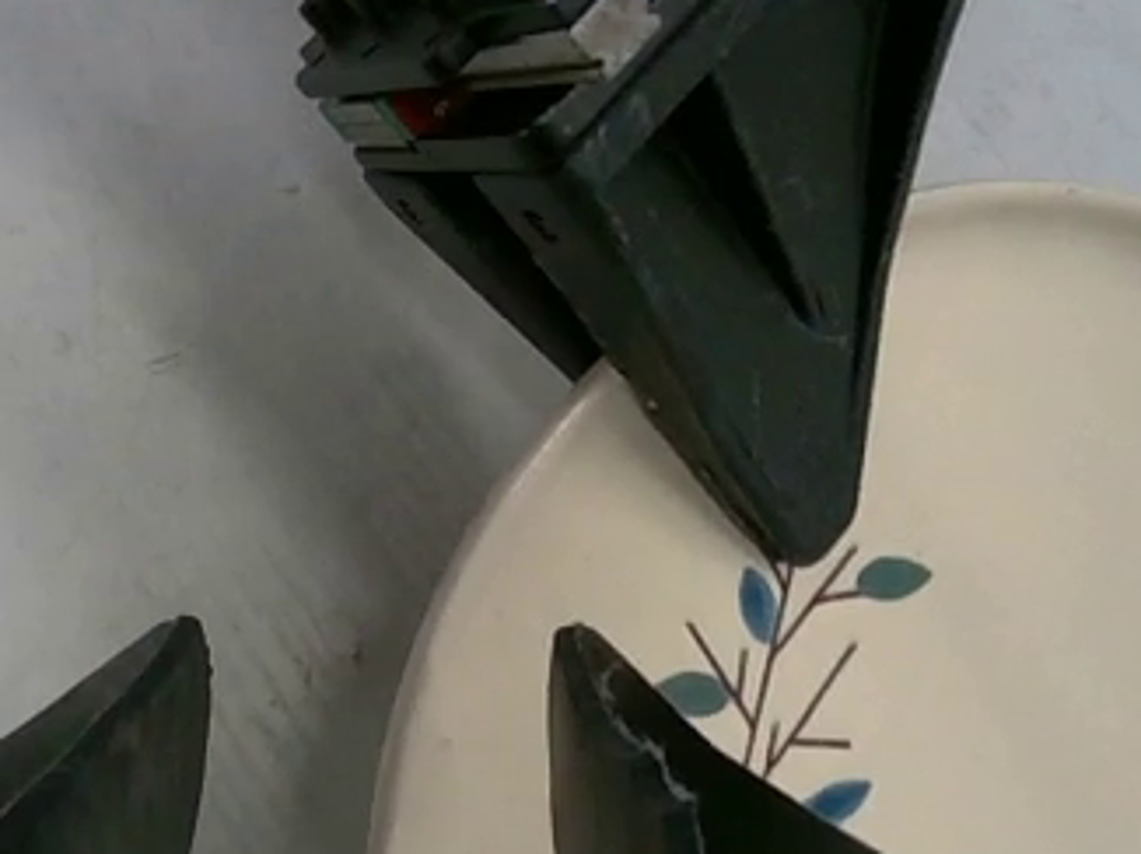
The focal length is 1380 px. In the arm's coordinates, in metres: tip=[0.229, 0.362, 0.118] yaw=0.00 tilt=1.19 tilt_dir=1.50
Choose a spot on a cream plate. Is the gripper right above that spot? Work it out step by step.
Cream plate: pixel (1125, 642)
Going straight down, the gripper lands at: (286, 764)
Offset right in the image ≈ 0.142 m
Offset up in the image ≈ 0.021 m
Image right, in the arm's axes = (cos(yaw), sin(yaw)) = (cos(0.00), sin(0.00)) = (1.000, 0.000)
Image up, in the arm's axes = (-sin(yaw), cos(yaw)) = (0.000, 1.000)
Move = offset right * image right + offset up * image up = 0.142 * (1.000, 0.000) + 0.021 * (0.000, 1.000) = (0.142, 0.021) m
Goal = tip + move = (0.229, 0.362) + (0.142, 0.021) = (0.371, 0.383) m
Distance to move = sqrt(0.142^2 + 0.021^2) = 0.144 m
Lined up (within 0.02 m)? 0.144 >= 0.02, so no
